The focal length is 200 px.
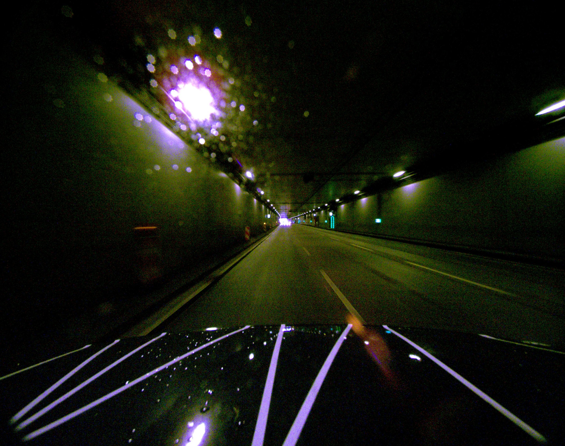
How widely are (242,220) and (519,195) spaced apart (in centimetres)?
1473

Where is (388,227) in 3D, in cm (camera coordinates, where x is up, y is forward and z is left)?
(-20, 1763, -928)

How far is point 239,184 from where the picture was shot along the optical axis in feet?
48.1

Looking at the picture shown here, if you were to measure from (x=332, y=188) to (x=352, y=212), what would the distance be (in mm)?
8341

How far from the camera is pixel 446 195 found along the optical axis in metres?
11.2

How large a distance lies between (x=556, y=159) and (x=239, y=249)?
43.9 feet

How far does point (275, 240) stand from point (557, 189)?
1562 centimetres

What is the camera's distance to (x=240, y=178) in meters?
13.4

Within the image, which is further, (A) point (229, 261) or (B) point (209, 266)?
(A) point (229, 261)

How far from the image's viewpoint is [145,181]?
4838 millimetres

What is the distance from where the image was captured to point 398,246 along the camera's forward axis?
12.8m

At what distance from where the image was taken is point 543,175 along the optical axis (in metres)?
6.97

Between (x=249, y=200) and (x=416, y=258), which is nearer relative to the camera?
(x=416, y=258)

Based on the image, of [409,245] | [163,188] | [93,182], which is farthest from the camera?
[409,245]

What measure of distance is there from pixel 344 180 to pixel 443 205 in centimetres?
688

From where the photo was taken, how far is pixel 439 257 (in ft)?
28.9

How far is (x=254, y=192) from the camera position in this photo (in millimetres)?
20028

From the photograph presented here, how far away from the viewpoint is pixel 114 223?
154 inches

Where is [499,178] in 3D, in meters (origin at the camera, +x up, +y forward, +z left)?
(1.98, 8.44, -9.20)

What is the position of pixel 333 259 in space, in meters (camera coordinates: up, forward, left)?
(-1.57, 9.20, -2.33)

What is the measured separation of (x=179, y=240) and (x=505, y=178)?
42.2 feet

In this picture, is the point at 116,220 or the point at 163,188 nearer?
the point at 116,220

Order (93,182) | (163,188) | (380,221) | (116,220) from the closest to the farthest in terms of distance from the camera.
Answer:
(93,182) → (116,220) → (163,188) → (380,221)
